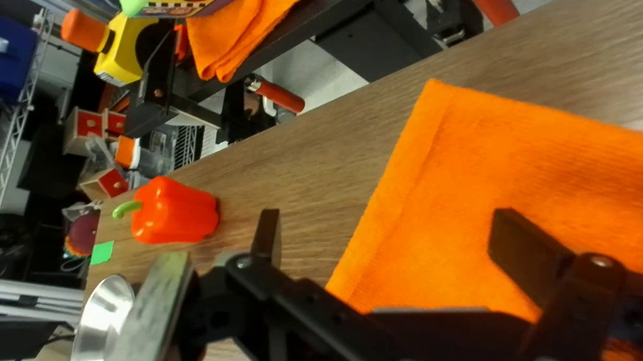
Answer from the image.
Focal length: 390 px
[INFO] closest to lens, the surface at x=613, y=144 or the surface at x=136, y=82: The surface at x=613, y=144.
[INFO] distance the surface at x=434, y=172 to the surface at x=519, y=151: 4 centimetres.
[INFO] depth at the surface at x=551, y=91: 17 centimetres.
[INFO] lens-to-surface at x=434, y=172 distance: 19 centimetres.
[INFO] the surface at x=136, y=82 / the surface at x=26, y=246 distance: 149 centimetres.
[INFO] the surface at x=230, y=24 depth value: 34 centimetres.
